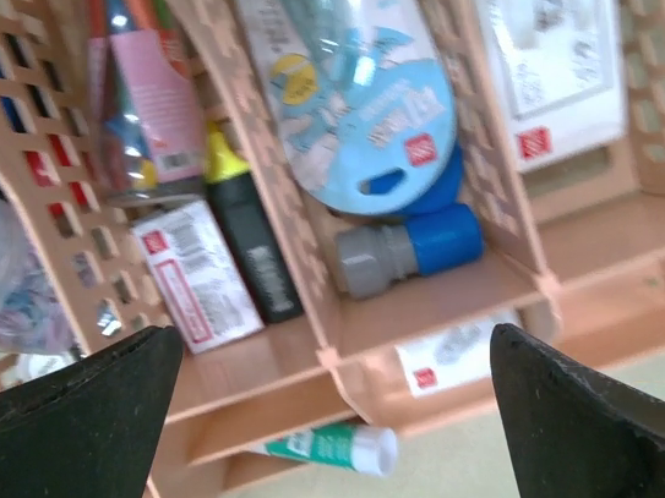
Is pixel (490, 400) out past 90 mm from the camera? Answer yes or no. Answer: Yes
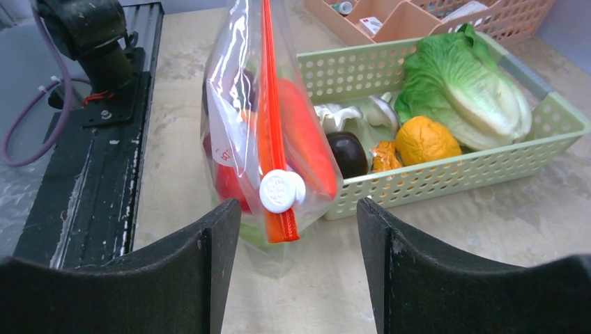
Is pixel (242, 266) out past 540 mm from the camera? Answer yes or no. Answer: No
